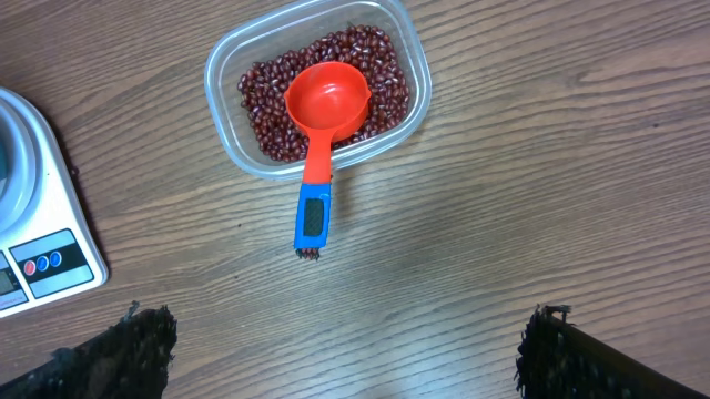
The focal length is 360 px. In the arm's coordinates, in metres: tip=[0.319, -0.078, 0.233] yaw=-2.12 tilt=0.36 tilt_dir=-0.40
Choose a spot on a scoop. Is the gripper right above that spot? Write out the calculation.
Scoop: pixel (326, 95)
Where the gripper would land: (367, 216)
Offset right in the image: about -0.033 m
Offset up in the image: about 0.104 m
Image right, in the arm's axes = (cos(yaw), sin(yaw)) = (cos(-2.12), sin(-2.12)) = (-0.522, -0.853)
Image up, in the arm's axes = (-sin(yaw), cos(yaw)) = (0.853, -0.522)
Move = offset right * image right + offset up * image up = -0.033 * (-0.522, -0.853) + 0.104 * (0.853, -0.522) = (0.106, -0.026) m
Goal = tip + move = (0.319, -0.078) + (0.106, -0.026) = (0.425, -0.104) m
Distance to move = sqrt(0.106^2 + (-0.026)^2) = 0.109 m
Lined up (within 0.02 m)? 0.109 >= 0.02, so no
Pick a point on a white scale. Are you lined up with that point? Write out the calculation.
White scale: pixel (52, 266)
Where the gripper would land: (367, 216)
Offset right in the image: about -0.301 m
Offset up in the image: about -0.050 m
Image right, in the arm's axes = (cos(yaw), sin(yaw)) = (cos(-2.12), sin(-2.12)) = (-0.522, -0.853)
Image up, in the arm's axes = (-sin(yaw), cos(yaw)) = (0.853, -0.522)
Move = offset right * image right + offset up * image up = -0.301 * (-0.522, -0.853) + (-0.050) * (0.853, -0.522) = (0.114, 0.283) m
Goal = tip + move = (0.319, -0.078) + (0.114, 0.283) = (0.433, 0.205) m
Distance to move = sqrt(0.114^2 + 0.283^2) = 0.305 m
Lined up (within 0.02 m)? 0.305 >= 0.02, so no
